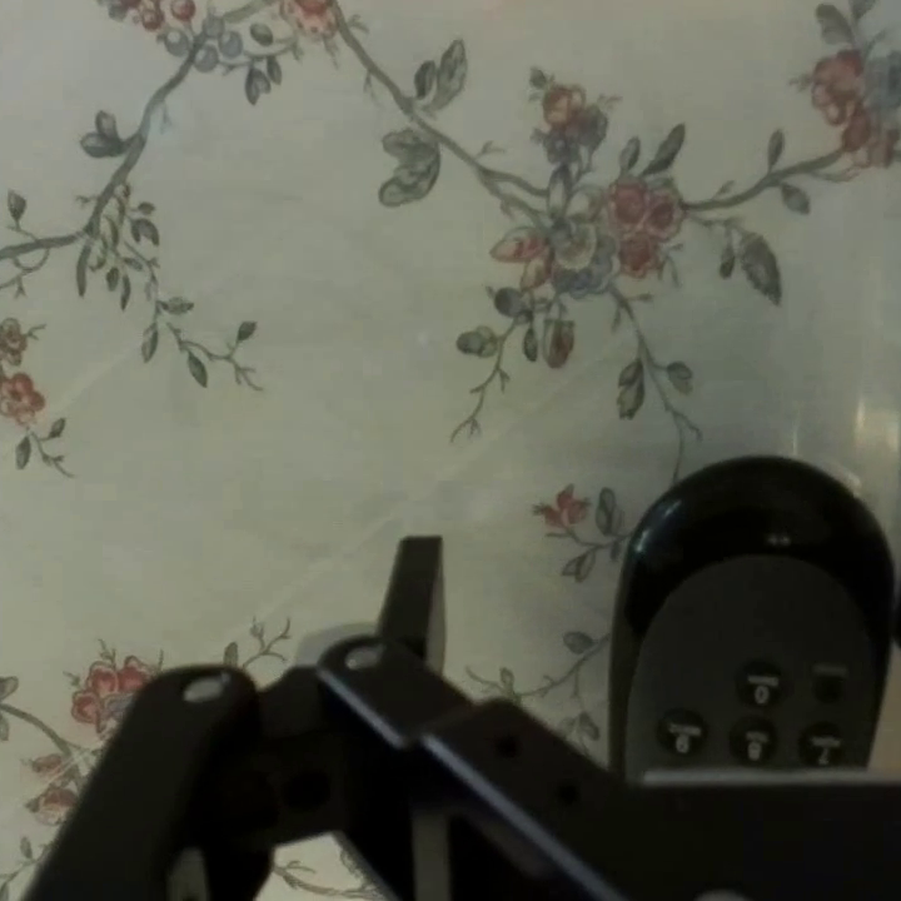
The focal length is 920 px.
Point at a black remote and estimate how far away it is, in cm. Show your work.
Pixel: (750, 646)
Edge pixels: (615, 619), (890, 619)
Span in the image = 890 - 615 = 275 px
Physical span ≈ 4.7 cm
Distance = focal length * physical span / span in the image = 920 * 4.7 / 275 = 15.7 cm
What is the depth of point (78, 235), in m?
0.183
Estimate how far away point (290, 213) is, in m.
0.182
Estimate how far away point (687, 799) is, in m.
0.090
